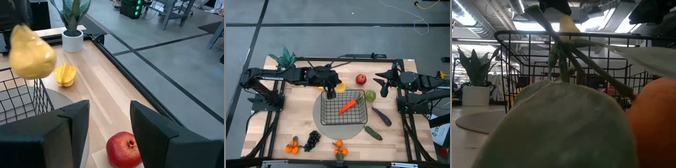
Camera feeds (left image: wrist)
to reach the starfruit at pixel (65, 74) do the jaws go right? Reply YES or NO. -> NO
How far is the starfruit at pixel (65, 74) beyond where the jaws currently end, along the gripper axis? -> ~37.4 centimetres
